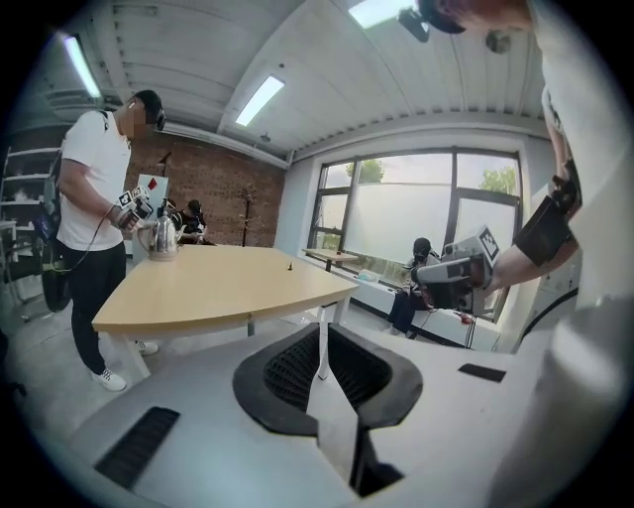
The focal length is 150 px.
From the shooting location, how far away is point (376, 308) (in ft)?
6.383

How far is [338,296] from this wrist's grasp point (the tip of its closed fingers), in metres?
0.571

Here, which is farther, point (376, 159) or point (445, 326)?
point (376, 159)

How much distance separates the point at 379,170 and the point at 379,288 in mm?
1925

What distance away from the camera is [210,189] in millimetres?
2570

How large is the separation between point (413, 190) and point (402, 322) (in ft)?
5.819

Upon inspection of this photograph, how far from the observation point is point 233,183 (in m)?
2.853

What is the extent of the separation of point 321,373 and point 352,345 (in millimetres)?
1089

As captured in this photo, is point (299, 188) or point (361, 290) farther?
point (299, 188)

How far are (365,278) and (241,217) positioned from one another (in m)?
2.926

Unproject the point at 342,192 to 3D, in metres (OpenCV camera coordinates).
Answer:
(0.438, -1.173, 2.817)

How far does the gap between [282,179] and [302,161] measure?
0.736m

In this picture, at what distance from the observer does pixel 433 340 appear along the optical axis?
1.375 metres

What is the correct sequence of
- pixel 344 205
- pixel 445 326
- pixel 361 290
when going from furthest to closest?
pixel 344 205 > pixel 361 290 > pixel 445 326

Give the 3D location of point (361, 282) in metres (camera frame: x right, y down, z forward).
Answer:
(0.607, 0.440, 2.146)

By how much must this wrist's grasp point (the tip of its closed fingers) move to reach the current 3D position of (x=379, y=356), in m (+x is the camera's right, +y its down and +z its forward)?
(0.022, 0.000, -0.046)

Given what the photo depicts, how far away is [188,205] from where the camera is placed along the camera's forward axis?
5.115ft

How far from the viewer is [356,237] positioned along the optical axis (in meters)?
2.576

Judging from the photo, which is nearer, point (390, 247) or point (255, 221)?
point (390, 247)

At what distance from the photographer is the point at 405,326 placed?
1.293 m

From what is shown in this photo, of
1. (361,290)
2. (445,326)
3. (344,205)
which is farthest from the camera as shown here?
(344,205)

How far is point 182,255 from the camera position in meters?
0.643

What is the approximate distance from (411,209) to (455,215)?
59.9 centimetres

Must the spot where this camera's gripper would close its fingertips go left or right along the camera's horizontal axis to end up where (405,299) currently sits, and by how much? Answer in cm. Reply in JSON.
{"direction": "right", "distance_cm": 86.1}

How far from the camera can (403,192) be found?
1986 mm

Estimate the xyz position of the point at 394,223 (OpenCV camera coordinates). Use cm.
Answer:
(112.1, -43.2, 209.3)

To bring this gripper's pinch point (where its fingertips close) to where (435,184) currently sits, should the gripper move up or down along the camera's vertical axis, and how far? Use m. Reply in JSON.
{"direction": "up", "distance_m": 0.992}
